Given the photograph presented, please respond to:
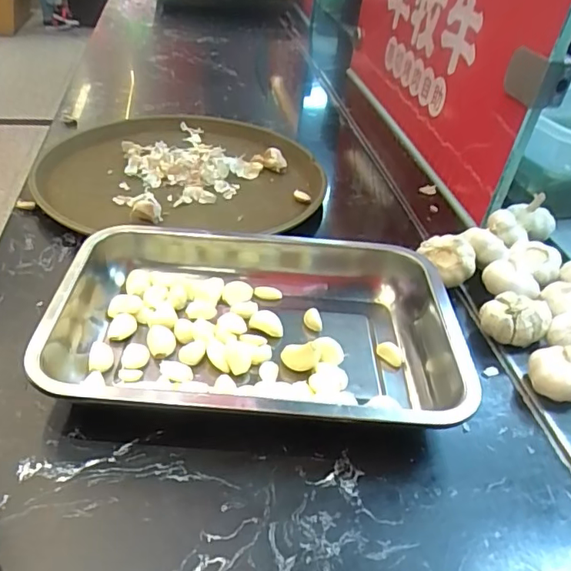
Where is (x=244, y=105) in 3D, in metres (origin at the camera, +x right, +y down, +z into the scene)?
(-0.059, -0.251, 0.775)

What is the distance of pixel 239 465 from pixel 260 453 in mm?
17

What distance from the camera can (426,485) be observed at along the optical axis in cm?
36.3

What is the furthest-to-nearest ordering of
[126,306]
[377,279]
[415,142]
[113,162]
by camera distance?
[415,142] → [113,162] → [377,279] → [126,306]

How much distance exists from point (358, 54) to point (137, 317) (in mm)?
559

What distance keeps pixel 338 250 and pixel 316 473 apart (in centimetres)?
21.7

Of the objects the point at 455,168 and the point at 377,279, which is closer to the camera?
the point at 377,279

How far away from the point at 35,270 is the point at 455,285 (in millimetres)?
385

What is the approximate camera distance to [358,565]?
1.037ft

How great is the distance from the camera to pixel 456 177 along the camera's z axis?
2.073 feet

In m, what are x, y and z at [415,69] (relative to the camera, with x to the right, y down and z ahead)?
(0.153, -0.254, 0.674)

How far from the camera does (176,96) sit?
0.723 m

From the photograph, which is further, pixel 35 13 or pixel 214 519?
pixel 35 13

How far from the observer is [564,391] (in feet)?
1.342

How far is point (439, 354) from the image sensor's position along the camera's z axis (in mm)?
454

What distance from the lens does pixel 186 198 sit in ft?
1.922

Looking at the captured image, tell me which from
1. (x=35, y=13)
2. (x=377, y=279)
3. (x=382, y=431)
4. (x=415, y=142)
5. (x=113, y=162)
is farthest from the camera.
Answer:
(x=35, y=13)

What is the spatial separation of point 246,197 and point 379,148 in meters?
0.268

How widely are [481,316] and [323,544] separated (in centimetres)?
24.4

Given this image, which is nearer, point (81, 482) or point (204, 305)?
point (81, 482)

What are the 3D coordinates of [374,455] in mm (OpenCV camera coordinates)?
(62, 120, 378)

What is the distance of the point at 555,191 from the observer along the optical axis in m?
0.595

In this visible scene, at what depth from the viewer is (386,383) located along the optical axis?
44.0cm
